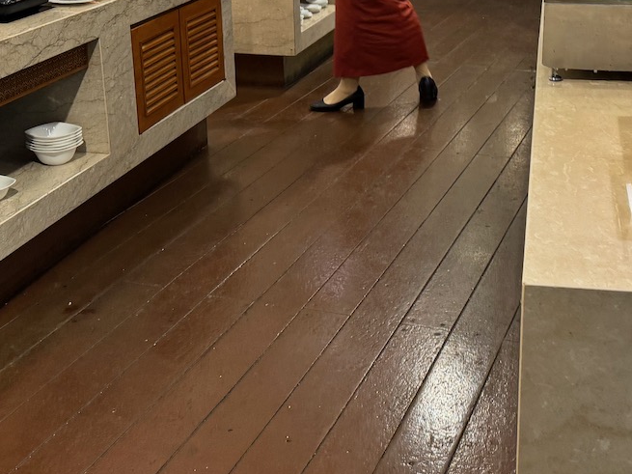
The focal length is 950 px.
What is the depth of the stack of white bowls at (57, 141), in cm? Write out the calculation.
Edge pixels: (26, 143), (83, 143)
True size ≈ 19.6 cm
Size in the image = 83 - 26 = 57 px
Distance from the camera = focal length · true size / size in the image = 950 · 19.6 / 57 = 326.7 cm
